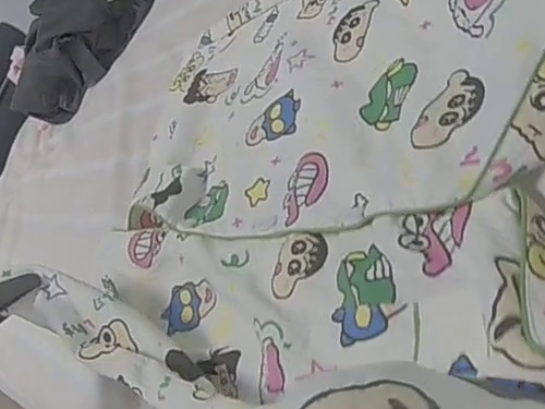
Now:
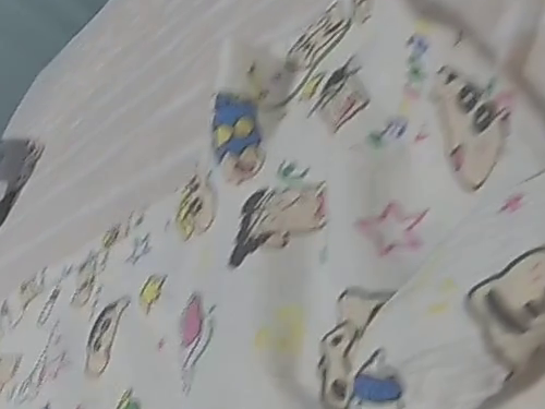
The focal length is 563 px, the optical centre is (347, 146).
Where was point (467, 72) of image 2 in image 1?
out of view
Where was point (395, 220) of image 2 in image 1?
out of view
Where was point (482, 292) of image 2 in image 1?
out of view
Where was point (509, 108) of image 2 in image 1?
out of view
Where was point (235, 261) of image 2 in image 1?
out of view
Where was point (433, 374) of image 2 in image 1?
out of view
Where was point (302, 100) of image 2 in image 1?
out of view
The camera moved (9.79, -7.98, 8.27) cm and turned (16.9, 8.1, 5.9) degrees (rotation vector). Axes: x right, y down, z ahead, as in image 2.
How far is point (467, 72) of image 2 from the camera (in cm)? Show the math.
Same point in image 1: out of view, so can't triangulate
Depth by eye ≈ 21.1 cm
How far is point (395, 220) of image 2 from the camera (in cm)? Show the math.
Same point in image 1: out of view, so can't triangulate
Depth by eye ≈ 21.0 cm
